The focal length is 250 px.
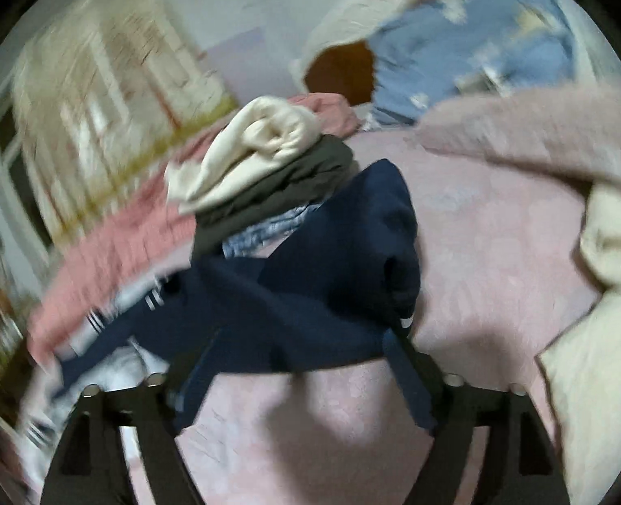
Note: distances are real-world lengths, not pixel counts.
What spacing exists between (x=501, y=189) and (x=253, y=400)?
30.7cm

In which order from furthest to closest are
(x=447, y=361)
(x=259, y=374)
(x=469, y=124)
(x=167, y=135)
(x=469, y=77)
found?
(x=167, y=135) > (x=469, y=77) > (x=469, y=124) > (x=259, y=374) > (x=447, y=361)

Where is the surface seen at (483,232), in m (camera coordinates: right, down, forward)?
(0.149, -0.018, 0.178)

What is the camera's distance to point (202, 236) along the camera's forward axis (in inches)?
16.72

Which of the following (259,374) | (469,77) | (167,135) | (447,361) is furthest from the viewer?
(167,135)

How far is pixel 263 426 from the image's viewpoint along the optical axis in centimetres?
13.6

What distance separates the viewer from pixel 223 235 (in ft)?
1.31

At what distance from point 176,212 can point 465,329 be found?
741 mm

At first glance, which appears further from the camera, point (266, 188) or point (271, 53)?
point (271, 53)

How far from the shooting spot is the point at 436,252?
19.4 cm

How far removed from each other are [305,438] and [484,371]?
10.9 cm

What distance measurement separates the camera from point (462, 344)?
12.0 cm

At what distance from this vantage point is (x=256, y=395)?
160 millimetres

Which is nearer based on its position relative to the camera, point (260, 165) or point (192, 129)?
point (260, 165)

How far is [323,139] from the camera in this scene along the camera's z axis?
35.9 cm

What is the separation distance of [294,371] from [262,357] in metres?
0.03

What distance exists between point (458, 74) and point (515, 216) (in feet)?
1.46

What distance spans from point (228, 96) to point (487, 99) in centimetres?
125.2

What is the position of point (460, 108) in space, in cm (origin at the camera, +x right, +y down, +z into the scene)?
(23.0, -22.3, 28.5)

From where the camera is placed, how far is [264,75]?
3.911 feet

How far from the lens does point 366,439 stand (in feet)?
0.34

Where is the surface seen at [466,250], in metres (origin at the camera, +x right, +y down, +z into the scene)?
(0.127, -0.003, 0.175)

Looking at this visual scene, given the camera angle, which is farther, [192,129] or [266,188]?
[192,129]
